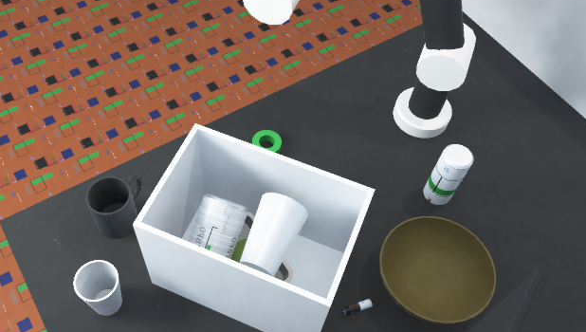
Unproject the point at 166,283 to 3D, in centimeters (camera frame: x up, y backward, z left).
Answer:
(-19.8, -96.2, 21.4)

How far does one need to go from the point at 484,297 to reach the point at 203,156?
0.526m

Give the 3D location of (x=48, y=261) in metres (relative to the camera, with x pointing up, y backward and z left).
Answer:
(-0.170, -0.999, 0.435)

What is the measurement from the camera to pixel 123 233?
1026mm

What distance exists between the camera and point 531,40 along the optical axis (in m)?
1.308

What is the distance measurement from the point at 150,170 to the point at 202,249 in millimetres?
374

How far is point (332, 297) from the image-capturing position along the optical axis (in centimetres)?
77.7

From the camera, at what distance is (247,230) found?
1.024 m

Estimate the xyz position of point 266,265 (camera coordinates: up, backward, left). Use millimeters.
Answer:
(-144, -838, 38)

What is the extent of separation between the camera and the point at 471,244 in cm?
103.7

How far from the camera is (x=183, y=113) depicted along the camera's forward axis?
2393 mm

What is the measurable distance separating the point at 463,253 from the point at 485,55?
53.1 cm

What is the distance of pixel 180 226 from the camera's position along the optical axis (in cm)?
101.0

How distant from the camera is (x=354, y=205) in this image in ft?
3.009

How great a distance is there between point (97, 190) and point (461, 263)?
2.167 feet

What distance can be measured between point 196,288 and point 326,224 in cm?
24.6

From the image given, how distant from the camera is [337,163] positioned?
1.165m

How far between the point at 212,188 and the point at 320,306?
0.359 m
